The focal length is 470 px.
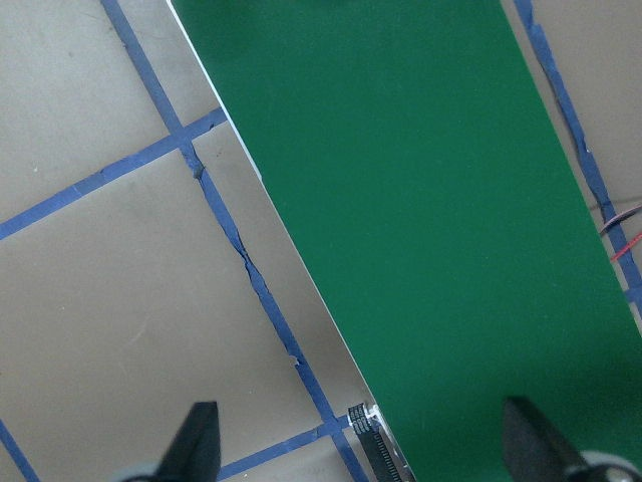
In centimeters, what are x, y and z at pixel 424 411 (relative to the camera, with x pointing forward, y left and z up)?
(26.9, -5.9, -9.8)

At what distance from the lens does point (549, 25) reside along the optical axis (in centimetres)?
29.8

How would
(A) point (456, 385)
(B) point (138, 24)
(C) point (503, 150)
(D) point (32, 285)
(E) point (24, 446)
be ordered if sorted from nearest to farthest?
(C) point (503, 150) < (A) point (456, 385) < (B) point (138, 24) < (D) point (32, 285) < (E) point (24, 446)

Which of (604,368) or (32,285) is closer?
(604,368)

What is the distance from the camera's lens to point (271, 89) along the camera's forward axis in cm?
24.4

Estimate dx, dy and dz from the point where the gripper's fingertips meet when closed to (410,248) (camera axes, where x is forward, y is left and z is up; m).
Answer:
(0.094, -0.036, 0.054)

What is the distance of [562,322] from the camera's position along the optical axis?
256 mm

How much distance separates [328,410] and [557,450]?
10.03 inches

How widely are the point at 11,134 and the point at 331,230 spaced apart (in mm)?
245

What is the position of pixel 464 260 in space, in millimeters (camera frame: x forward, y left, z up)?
(254, -77, -11)

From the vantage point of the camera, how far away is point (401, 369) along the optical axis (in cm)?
26.5

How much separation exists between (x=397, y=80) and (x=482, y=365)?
162mm

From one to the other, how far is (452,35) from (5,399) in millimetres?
407

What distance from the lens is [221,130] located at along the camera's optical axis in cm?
31.9

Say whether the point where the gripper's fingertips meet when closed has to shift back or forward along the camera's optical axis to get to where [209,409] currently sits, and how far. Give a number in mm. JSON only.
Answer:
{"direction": "back", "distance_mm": 22}

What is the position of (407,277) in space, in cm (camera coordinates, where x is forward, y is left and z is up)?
(25.7, -4.7, -2.0)

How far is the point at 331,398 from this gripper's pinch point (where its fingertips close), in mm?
197

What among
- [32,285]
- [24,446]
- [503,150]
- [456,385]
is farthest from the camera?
[24,446]

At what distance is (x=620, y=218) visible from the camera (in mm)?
316

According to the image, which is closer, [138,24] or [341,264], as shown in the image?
[341,264]

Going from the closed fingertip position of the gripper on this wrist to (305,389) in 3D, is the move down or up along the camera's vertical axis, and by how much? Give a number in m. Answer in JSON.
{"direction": "down", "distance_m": 0.053}

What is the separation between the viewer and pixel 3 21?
12.33 inches

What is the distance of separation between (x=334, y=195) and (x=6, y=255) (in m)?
0.26

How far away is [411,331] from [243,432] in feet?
0.57

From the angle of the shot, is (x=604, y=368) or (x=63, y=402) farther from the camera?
(x=63, y=402)

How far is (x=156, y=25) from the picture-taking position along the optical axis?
309 mm

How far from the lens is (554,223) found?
0.811 ft
